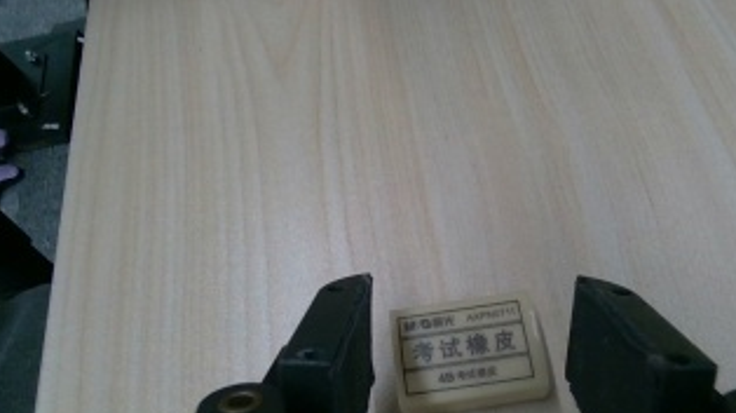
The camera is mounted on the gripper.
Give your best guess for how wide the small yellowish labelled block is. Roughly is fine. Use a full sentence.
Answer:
A grasp on the small yellowish labelled block requires a jaw opening of about 31 mm.
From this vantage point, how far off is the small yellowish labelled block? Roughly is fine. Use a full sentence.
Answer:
Relative to the camera, the small yellowish labelled block sits at a depth of 108 mm.
